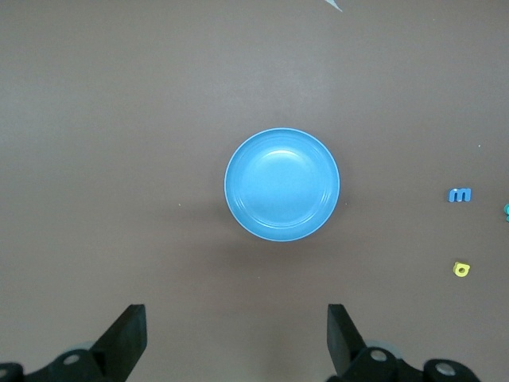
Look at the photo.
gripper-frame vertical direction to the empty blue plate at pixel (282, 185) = up
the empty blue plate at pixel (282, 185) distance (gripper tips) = 0.394 metres
